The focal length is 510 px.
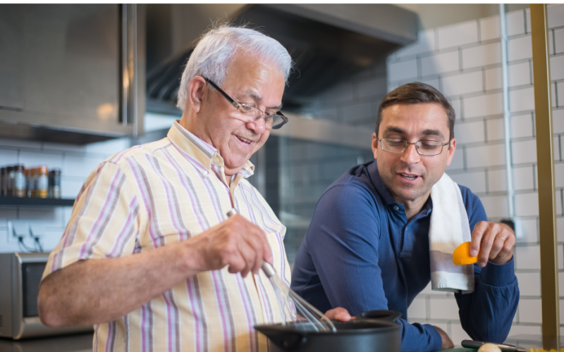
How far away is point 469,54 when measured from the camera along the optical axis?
244cm

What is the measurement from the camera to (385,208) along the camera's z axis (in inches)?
52.7

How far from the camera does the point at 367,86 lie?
9.23 ft

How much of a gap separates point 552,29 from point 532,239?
1.04 m

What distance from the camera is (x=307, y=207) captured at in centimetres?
239

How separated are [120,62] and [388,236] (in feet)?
4.76

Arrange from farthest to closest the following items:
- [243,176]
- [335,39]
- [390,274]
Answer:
[335,39]
[390,274]
[243,176]

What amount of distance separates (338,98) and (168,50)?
105 cm

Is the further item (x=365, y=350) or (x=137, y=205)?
(x=137, y=205)

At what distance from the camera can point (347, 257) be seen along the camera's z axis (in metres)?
1.20

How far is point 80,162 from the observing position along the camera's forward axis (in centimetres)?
235

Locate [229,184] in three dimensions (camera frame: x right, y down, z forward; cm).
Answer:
(-11, 2, 106)

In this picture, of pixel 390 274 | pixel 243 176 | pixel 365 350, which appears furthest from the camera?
pixel 390 274

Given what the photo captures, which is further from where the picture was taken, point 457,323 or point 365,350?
point 457,323

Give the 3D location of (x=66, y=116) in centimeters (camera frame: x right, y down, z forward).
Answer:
(-85, -23, 200)

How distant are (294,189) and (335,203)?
1069mm

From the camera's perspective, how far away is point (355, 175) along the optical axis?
1416 millimetres

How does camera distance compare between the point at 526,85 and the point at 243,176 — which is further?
the point at 526,85

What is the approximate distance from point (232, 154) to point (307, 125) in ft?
4.51

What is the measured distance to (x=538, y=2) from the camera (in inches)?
51.8

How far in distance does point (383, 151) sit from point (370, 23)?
4.27 ft

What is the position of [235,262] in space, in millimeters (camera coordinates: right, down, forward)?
(-62, 114, 674)

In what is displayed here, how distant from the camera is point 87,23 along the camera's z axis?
6.89 feet
